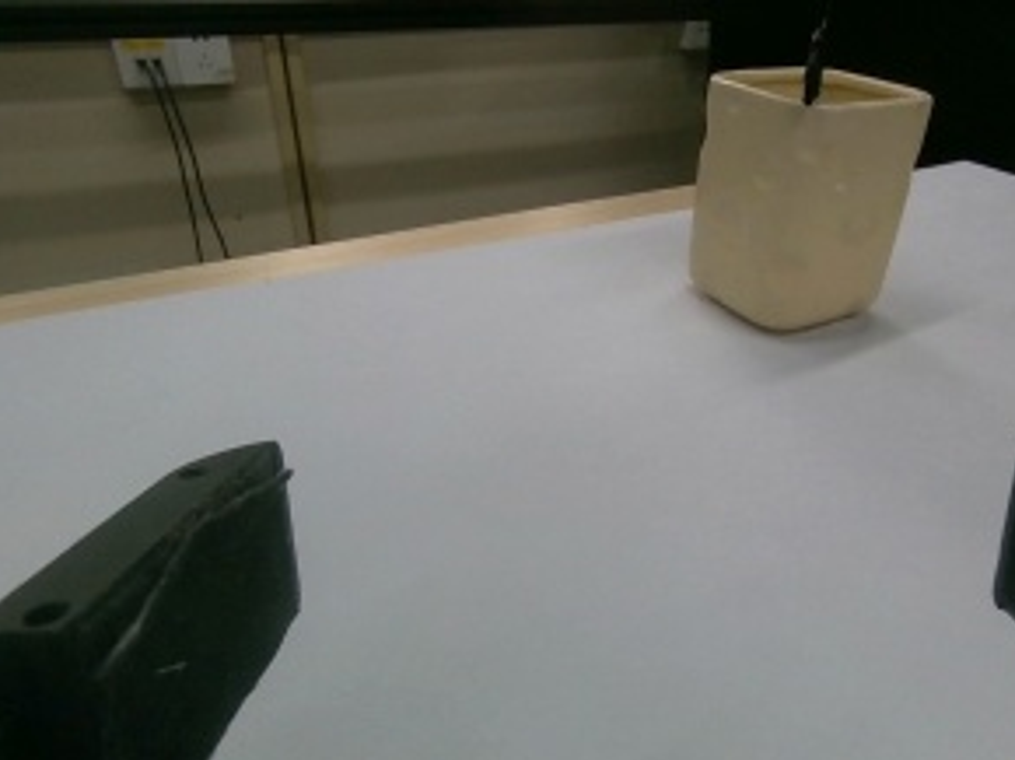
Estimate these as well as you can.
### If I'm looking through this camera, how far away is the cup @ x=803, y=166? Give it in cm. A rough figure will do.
About 32 centimetres

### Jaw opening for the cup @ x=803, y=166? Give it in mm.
About 97 millimetres

